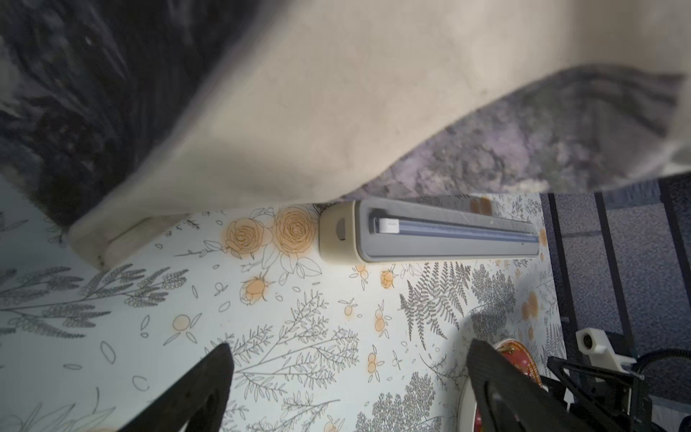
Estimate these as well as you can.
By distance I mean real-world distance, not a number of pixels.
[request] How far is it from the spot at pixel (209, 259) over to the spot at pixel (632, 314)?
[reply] Approximately 776 mm.
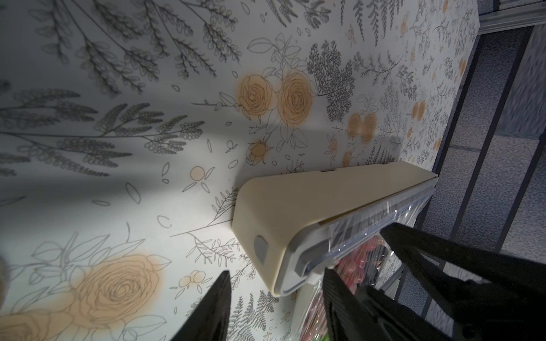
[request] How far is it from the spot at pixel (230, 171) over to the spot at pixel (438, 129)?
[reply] Approximately 619 mm.
